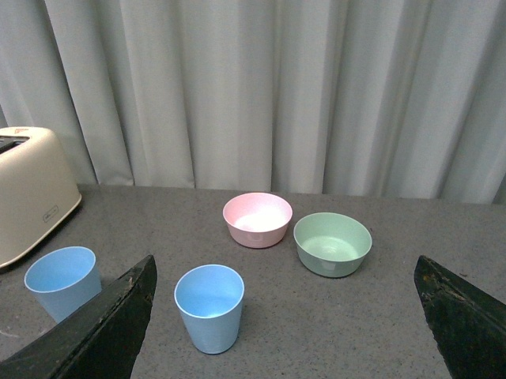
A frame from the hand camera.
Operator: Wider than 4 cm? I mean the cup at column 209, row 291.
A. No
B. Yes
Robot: B
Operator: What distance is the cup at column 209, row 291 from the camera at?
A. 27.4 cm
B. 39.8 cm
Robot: B
